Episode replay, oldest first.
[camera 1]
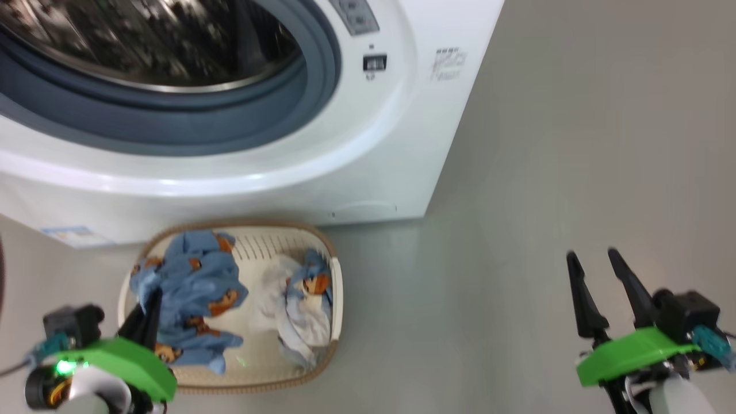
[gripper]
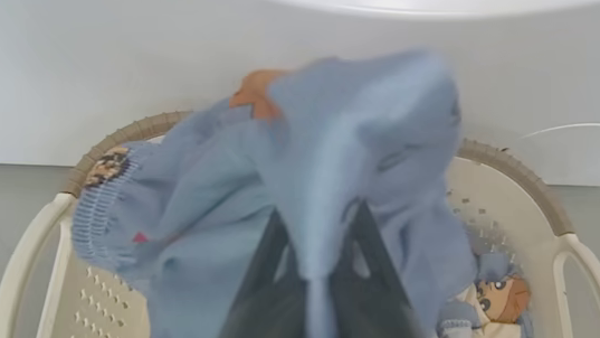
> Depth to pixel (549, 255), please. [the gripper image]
329 mm
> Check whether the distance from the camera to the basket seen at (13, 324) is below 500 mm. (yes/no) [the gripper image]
yes
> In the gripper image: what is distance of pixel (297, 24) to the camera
260 mm
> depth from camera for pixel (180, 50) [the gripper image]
277 mm
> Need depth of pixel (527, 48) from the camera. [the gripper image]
284 mm
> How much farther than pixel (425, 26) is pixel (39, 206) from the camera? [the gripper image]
150 mm
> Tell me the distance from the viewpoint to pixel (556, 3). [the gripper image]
255 mm
